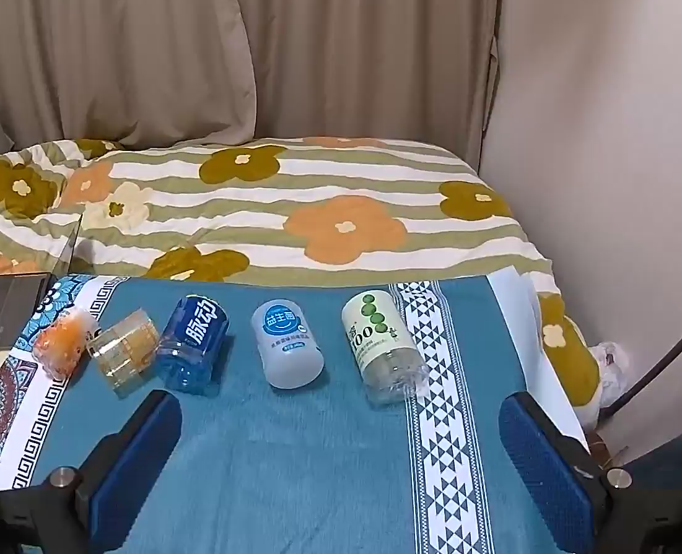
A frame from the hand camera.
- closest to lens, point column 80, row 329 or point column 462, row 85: point column 80, row 329
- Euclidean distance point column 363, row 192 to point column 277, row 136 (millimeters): 614
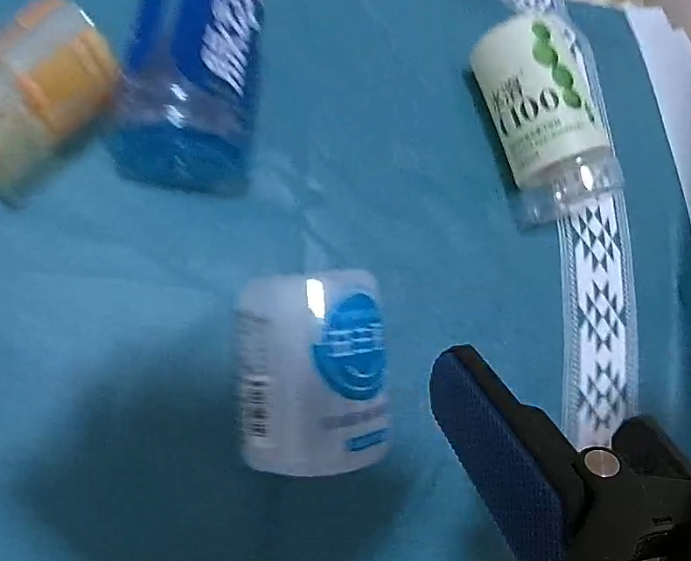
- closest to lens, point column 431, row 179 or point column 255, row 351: point column 255, row 351
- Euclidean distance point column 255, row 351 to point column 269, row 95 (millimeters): 144
